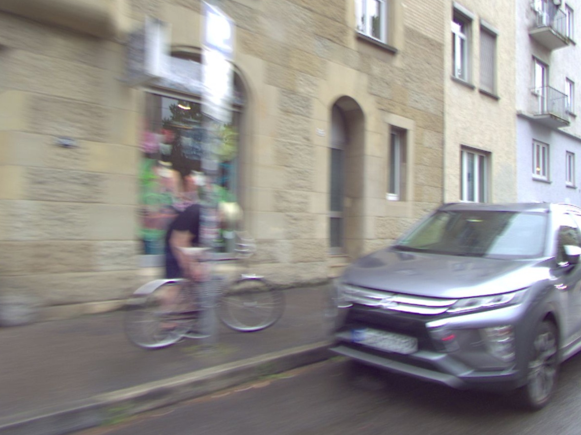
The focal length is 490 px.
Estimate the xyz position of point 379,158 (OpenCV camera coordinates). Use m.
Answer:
(1.86, -1.21, 10.45)

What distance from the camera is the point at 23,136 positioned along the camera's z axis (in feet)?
18.0

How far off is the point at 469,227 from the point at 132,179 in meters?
4.33

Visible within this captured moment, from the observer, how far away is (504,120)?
14.9 metres

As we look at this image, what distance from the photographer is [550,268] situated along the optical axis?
13.8 ft

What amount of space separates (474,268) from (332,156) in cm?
664

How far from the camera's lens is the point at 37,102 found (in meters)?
5.58

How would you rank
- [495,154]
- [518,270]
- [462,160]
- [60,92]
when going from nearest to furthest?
[518,270] → [60,92] → [462,160] → [495,154]

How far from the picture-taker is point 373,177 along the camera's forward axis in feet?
33.8

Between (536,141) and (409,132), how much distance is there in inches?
297

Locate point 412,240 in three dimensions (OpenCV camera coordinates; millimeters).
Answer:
(1355, 248, 5561)

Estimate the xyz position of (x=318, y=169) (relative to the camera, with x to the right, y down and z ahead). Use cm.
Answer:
(51, -85, 908)

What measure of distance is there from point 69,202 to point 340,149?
622cm

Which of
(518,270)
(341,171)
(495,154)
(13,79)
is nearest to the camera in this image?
(518,270)

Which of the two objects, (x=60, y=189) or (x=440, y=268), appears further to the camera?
(x=60, y=189)

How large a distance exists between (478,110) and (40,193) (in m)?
11.8

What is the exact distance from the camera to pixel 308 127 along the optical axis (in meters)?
8.89

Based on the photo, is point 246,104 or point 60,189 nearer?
point 60,189

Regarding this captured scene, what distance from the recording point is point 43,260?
5.62 meters

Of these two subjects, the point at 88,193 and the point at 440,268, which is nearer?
the point at 440,268

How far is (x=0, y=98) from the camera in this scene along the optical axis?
538 centimetres

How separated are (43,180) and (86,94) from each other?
1195 millimetres

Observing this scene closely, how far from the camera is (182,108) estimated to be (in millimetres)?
11506
